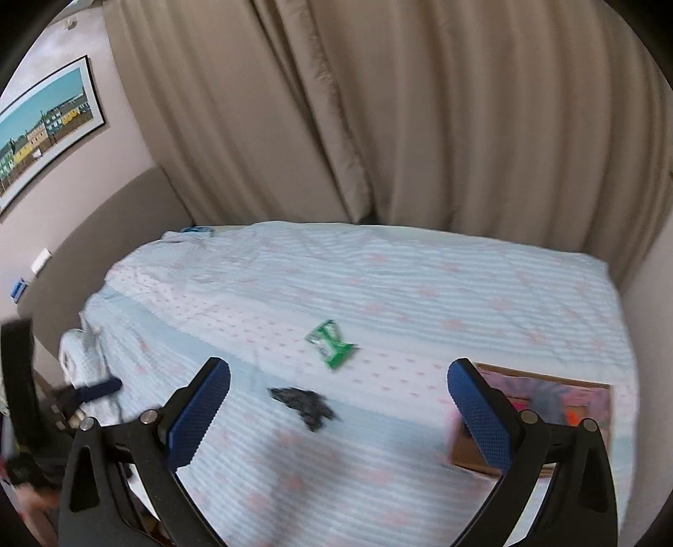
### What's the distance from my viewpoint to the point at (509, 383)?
348mm

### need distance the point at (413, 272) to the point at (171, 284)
834mm

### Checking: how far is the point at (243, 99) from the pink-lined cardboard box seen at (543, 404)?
1127mm

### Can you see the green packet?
yes

